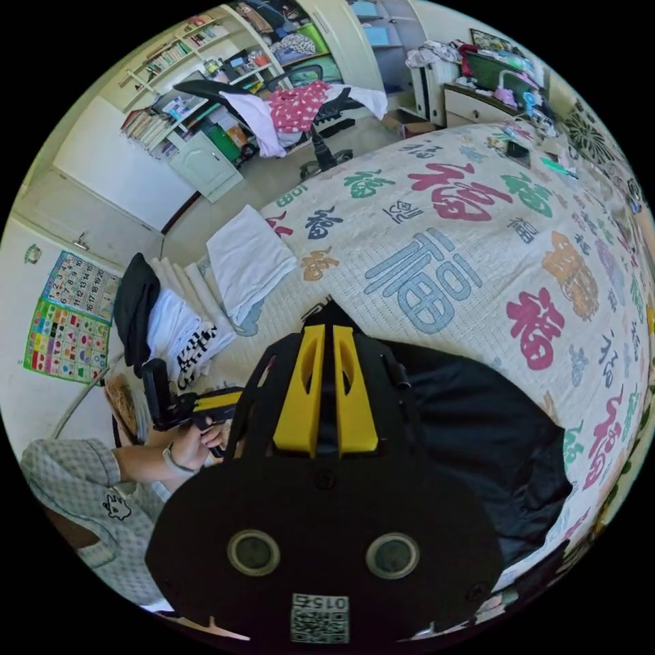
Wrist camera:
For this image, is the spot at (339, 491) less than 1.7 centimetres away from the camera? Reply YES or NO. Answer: NO.
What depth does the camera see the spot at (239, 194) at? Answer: Depth: 133.5 centimetres.
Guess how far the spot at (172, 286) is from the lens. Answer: 28.8 centimetres or so.
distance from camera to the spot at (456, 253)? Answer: Close to 25.0 centimetres.
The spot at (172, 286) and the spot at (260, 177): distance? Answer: Approximately 166.4 centimetres.
